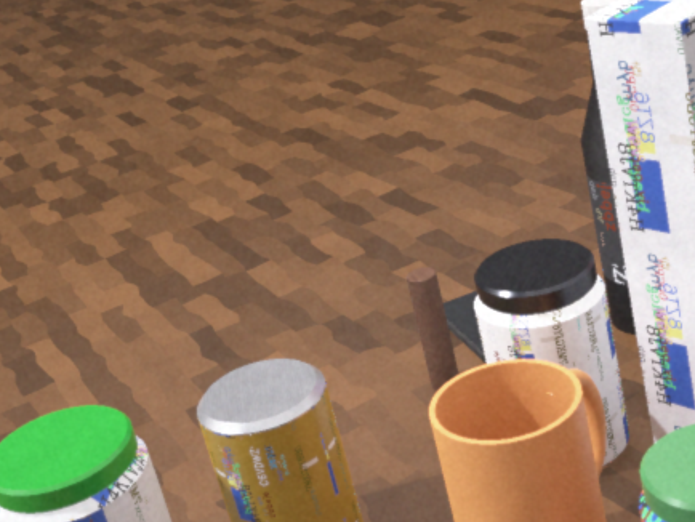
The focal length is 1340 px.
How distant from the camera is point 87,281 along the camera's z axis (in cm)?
123.0

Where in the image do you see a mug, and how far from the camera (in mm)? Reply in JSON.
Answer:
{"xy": [527, 487], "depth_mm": 654}

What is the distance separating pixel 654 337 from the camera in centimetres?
70.7

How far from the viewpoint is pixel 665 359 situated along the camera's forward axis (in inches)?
27.88

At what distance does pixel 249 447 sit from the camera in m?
0.72

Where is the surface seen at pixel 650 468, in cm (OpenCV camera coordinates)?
(13.0, 8.9, 58.0)

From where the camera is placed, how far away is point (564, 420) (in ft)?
2.13

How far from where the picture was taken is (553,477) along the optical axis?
655 mm

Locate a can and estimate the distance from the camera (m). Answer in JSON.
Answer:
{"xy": [282, 471], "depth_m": 0.726}

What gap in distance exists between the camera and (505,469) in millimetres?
650

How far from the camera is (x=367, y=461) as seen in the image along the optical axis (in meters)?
0.86
